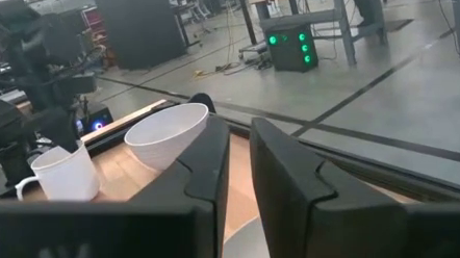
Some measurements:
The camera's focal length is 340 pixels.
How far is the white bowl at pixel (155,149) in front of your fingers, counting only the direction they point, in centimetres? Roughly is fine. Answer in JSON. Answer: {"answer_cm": 35}
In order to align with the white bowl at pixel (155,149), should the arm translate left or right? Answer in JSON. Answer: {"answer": "left"}
